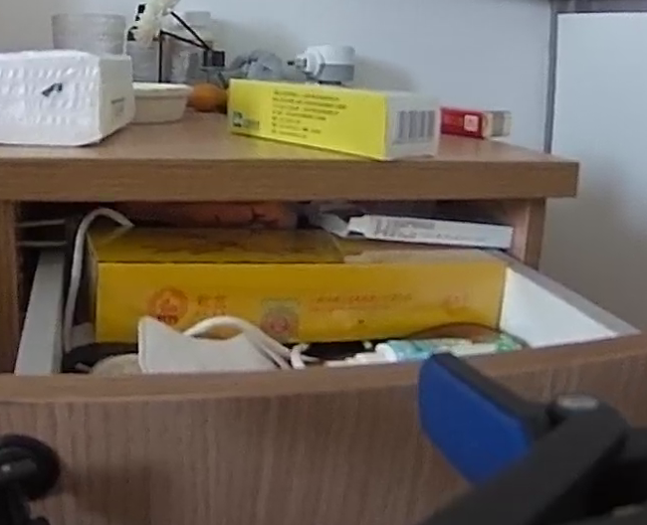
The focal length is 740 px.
viewer distance to the spot at pixel (340, 17): 88.3 cm.
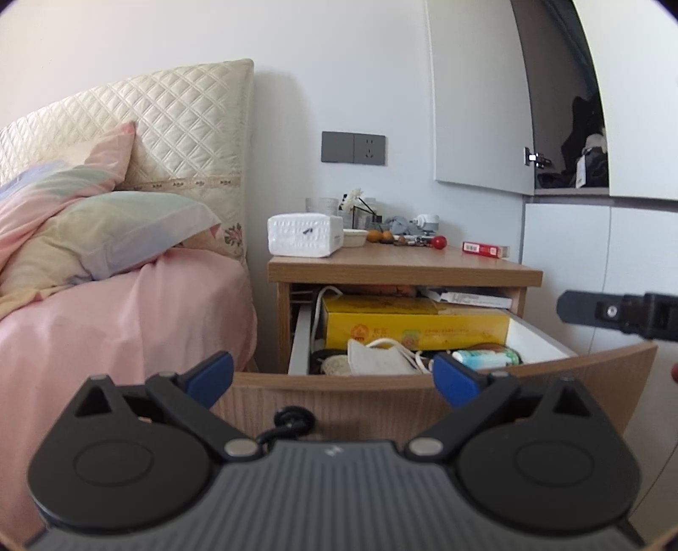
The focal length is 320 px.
viewer distance to the spot at pixel (372, 411): 16.7 cm.
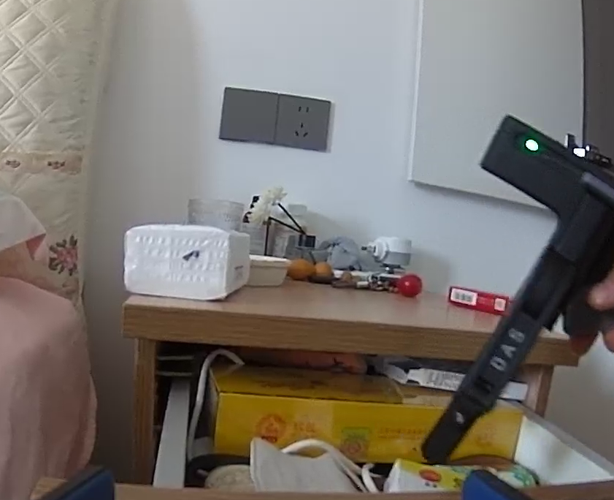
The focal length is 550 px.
viewer distance to the spot at pixel (28, 245): 52.0 cm.
